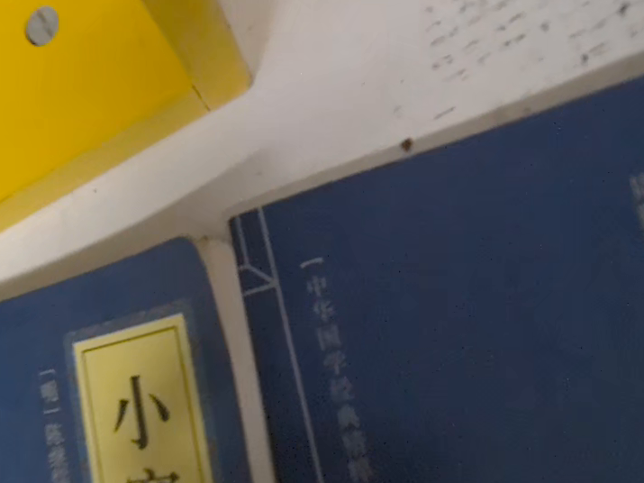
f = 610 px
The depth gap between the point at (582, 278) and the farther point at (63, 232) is 2.9 cm.
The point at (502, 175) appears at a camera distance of 13.0 cm.
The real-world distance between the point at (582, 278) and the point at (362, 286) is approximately 3.8 cm.
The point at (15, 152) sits 14.6 cm from the camera.
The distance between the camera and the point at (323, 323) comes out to 12.8 cm.
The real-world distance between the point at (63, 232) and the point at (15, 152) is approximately 2.2 cm.
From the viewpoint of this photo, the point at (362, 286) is 12.9 cm away.
